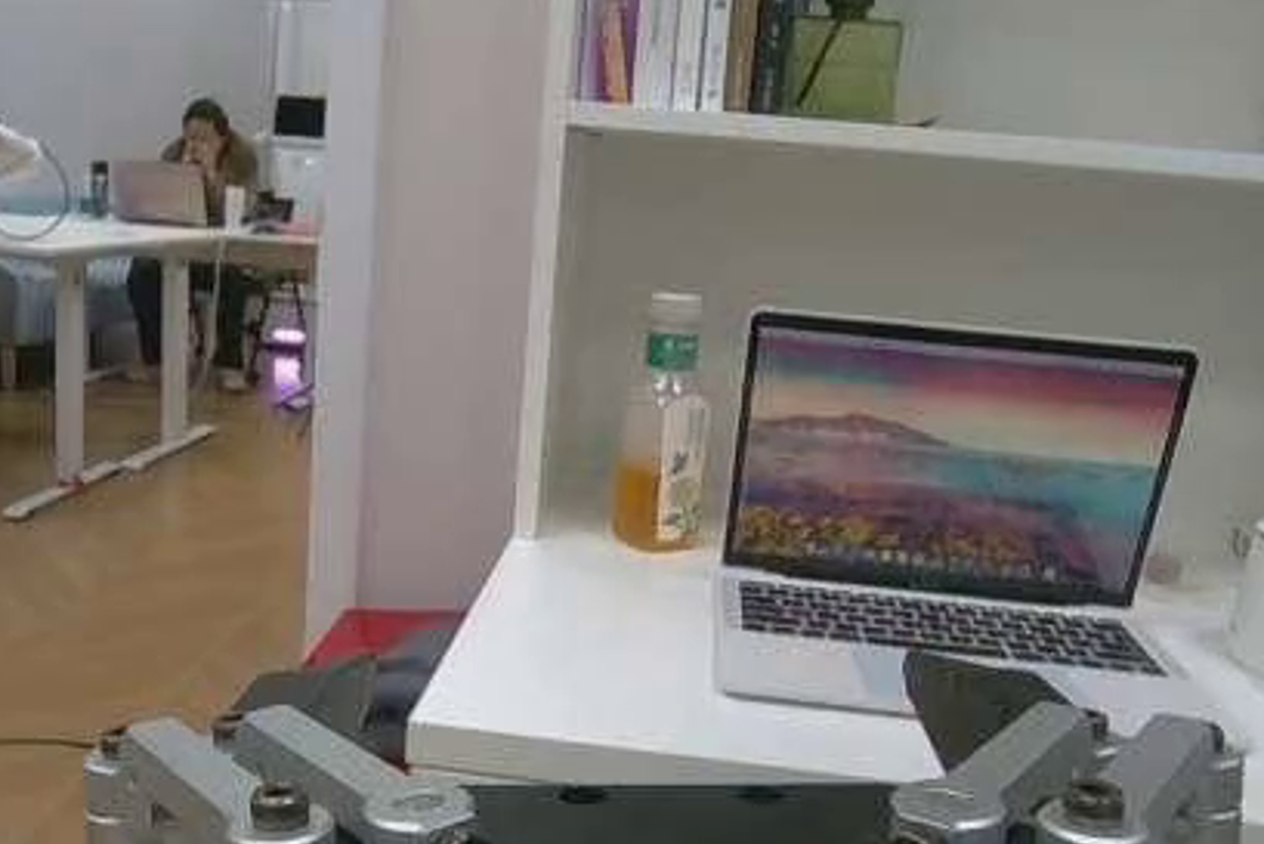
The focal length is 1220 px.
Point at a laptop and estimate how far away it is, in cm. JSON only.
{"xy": [944, 490], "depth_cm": 86.3}
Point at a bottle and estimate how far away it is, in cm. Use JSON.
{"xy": [662, 443], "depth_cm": 95.2}
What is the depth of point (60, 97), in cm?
583.0
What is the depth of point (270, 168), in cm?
486.0
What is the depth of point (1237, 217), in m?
1.101
